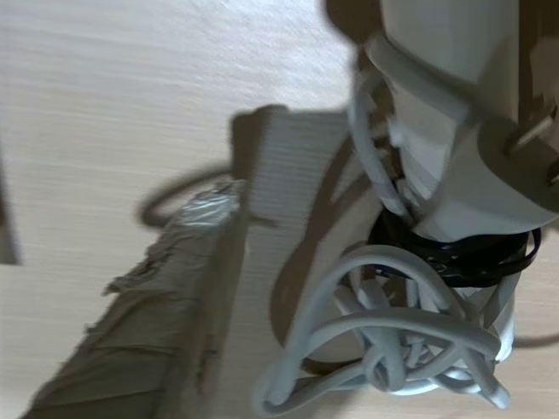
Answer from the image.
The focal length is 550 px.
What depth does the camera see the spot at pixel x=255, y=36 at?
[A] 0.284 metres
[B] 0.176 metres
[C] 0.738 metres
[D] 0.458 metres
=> [B]
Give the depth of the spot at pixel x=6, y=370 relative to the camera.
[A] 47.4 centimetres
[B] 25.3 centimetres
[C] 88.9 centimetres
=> [B]
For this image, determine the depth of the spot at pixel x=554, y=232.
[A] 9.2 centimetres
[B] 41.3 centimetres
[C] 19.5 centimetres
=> [C]
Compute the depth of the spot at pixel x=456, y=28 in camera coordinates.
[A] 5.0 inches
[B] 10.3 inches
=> [A]
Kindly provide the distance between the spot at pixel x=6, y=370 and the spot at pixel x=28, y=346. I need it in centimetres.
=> 2.0 centimetres
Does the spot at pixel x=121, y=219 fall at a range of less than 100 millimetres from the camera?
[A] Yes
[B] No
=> [B]
